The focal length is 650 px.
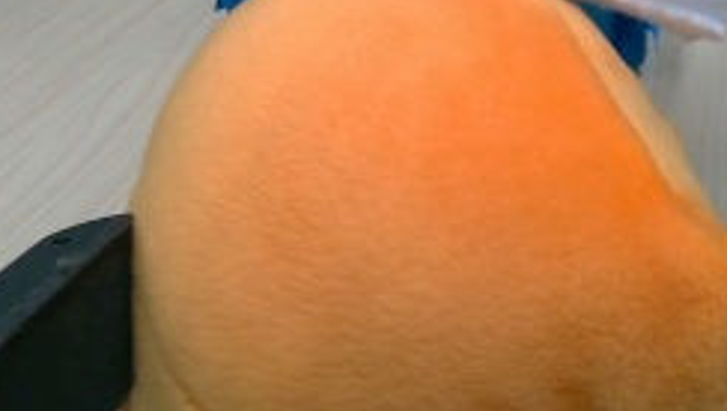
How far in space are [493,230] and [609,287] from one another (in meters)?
0.012

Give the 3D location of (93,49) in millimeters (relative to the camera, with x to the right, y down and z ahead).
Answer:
(-161, -94, 389)

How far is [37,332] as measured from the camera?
0.210 ft

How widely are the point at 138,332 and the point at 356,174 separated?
0.119 ft

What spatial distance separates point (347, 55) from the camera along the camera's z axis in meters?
0.068

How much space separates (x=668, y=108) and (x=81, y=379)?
26.9 cm

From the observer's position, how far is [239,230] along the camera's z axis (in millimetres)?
70

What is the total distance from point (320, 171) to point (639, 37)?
26.5 cm

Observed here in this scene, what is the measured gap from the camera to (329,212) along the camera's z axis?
66 mm

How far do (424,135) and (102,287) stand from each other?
4.2 cm

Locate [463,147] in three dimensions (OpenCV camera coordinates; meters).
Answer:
(0.010, -0.006, 0.064)

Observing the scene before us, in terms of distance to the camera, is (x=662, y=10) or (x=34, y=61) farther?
(x=34, y=61)

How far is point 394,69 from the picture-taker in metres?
0.066

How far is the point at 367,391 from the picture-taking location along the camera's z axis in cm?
6.5

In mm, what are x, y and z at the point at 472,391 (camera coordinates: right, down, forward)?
(11, 18, 63)

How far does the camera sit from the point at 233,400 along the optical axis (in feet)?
0.228

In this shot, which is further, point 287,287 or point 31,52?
point 31,52

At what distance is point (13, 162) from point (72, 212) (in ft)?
0.197

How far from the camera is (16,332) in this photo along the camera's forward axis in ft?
0.200

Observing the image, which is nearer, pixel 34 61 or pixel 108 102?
pixel 108 102

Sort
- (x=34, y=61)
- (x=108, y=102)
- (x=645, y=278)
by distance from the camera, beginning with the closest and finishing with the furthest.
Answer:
(x=645, y=278), (x=108, y=102), (x=34, y=61)

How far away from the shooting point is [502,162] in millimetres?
63

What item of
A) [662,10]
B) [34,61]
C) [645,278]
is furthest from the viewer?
[34,61]
